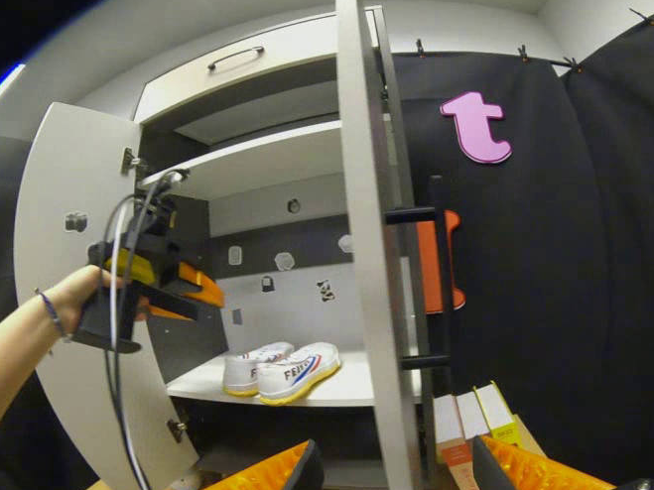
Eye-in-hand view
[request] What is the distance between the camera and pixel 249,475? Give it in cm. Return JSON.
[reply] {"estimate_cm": 9.3}
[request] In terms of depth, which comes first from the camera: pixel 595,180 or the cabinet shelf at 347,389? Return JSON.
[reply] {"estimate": "cabinet shelf at 347,389"}
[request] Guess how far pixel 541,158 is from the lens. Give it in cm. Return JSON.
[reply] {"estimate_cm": 67.9}
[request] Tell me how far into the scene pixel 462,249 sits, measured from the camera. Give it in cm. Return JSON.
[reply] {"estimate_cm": 73.4}
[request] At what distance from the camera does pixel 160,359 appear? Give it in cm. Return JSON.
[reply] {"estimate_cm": 56.2}
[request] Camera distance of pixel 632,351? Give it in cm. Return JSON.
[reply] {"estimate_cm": 49.5}
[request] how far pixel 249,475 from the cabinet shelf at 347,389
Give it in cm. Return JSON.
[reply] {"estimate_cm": 40.4}
